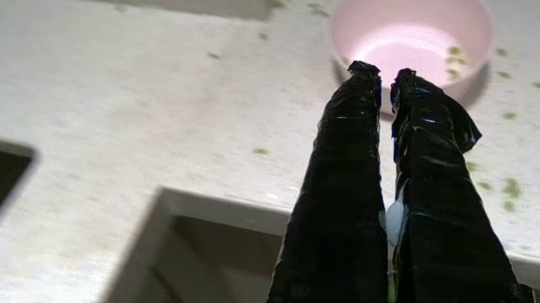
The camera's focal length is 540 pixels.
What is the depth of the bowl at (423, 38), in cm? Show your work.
Actual size ≈ 12.3 cm
Opposite edges: (333, 50), (493, 30)
Apparent size = √((493 − 333)² + (50 − 30)²) = 161 px
Depth = focal length × actual size ÷ apparent size = 540 × 12.3 ÷ 161 = 41.3 cm
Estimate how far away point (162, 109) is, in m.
0.42
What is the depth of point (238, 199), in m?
0.37
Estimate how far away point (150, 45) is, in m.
0.46
